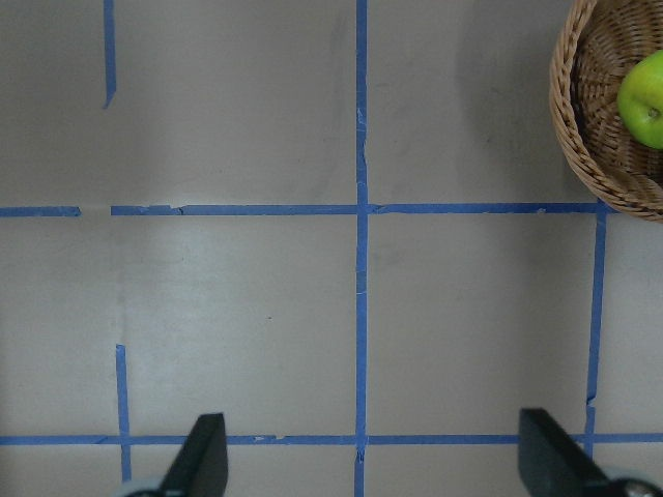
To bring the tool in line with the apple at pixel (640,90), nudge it right.
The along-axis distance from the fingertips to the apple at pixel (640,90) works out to 0.252 meters.
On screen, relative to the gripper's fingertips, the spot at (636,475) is lower.
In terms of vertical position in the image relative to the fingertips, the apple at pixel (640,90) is further up.
